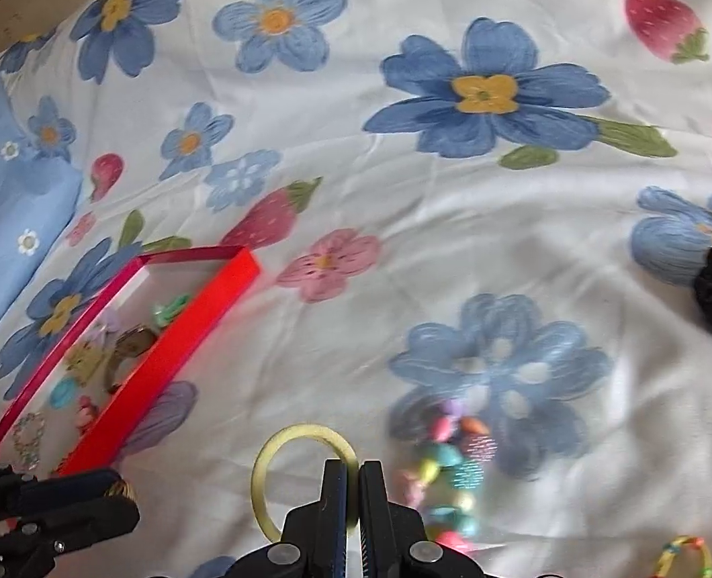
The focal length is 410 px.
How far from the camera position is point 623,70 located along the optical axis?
37.4cm

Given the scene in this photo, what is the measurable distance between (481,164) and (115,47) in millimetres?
616

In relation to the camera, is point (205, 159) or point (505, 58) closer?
point (505, 58)

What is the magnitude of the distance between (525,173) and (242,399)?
27.0 cm

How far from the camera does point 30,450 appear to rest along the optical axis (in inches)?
10.74

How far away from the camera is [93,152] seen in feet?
2.20

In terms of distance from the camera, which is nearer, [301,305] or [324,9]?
[301,305]

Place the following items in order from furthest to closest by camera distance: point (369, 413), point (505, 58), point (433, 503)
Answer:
point (505, 58)
point (369, 413)
point (433, 503)

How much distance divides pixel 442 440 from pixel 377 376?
5.9 centimetres

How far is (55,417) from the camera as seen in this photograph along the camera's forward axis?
11.87 inches

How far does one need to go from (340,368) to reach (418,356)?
1.74 inches

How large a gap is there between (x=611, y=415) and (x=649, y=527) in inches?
2.17

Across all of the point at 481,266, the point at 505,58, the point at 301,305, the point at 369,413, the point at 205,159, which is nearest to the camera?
the point at 369,413

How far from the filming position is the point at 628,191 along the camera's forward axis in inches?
10.34

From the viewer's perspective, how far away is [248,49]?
50.1 centimetres

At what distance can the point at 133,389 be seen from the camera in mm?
244

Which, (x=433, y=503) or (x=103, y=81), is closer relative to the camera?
(x=433, y=503)

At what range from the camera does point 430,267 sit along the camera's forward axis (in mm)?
262

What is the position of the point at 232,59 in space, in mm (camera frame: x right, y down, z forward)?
(-171, -340, 514)

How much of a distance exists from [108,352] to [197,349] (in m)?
0.14

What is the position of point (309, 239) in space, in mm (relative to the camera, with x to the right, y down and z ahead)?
(-38, -41, 343)

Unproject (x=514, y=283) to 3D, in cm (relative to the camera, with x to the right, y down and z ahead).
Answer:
(9.1, -0.5, 22.7)

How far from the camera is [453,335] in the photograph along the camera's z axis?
216mm
